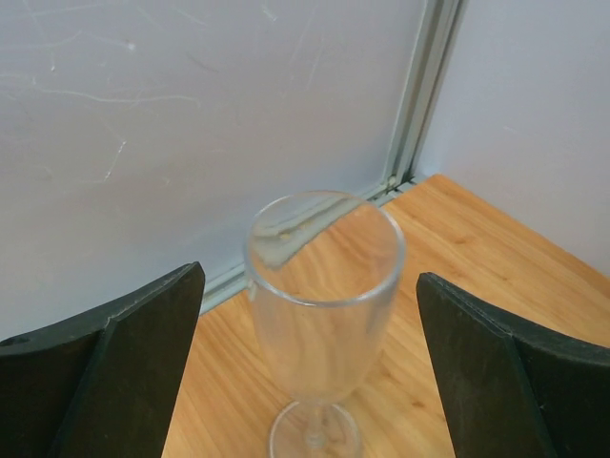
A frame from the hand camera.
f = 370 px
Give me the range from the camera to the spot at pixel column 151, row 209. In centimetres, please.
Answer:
30.6 centimetres
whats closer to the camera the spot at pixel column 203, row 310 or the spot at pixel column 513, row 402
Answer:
the spot at pixel column 513, row 402
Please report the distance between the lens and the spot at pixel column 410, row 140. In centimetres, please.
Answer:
49.8 centimetres
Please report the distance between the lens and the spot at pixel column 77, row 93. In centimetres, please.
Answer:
22.3 centimetres
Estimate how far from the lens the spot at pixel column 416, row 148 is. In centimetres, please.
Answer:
50.9 centimetres
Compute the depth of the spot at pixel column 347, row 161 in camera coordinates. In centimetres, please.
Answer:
45.4 centimetres
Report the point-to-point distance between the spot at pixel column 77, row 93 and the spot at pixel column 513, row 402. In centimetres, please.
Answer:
26.4 centimetres
